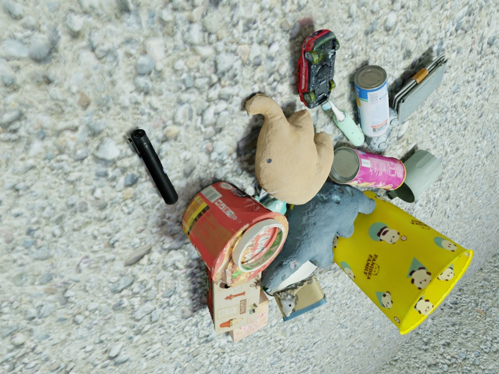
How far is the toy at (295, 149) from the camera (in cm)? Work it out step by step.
Edges: (276, 101), (276, 198)
True size ≈ 14.8 cm
Size in pixels = 198 - 101 = 97 px
Focal length ≈ 480 px
Distance from the camera = focal length * true size / size in pixels = 480 * 14.8 / 97 = 73.2 cm
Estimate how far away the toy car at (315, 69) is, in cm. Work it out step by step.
Edges: (321, 29), (311, 108)
True size ≈ 11.2 cm
Size in pixels = sqrt((321 - 311)^2 + (108 - 29)^2) = 80 px
Distance from the camera = focal length * true size / size in pixels = 480 * 11.2 / 80 = 67.2 cm
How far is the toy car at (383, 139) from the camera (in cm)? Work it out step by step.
Edges: (396, 112), (368, 147)
True size ≈ 8.7 cm
Size in pixels = sqrt((396 - 368)^2 + (147 - 112)^2) = 45 px
Distance from the camera = focal length * true size / size in pixels = 480 * 8.7 / 45 = 92.8 cm
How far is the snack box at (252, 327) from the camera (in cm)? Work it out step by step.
Edges: (267, 298), (234, 341)
True size ≈ 11.5 cm
Size in pixels = sqrt((267 - 234)^2 + (341 - 298)^2) = 54 px
Distance from the camera = focal length * true size / size in pixels = 480 * 11.5 / 54 = 102.2 cm
